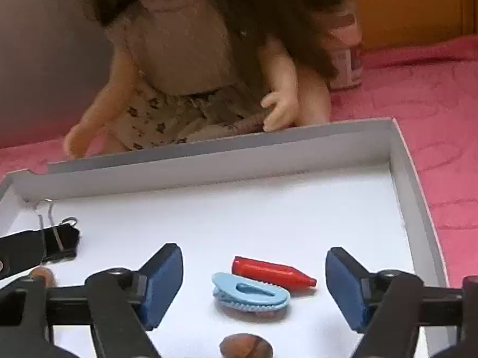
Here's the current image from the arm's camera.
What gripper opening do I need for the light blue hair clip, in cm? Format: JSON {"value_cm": 1.7}
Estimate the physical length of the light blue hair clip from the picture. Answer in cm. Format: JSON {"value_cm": 3.8}
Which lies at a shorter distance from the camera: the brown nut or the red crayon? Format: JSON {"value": "brown nut"}
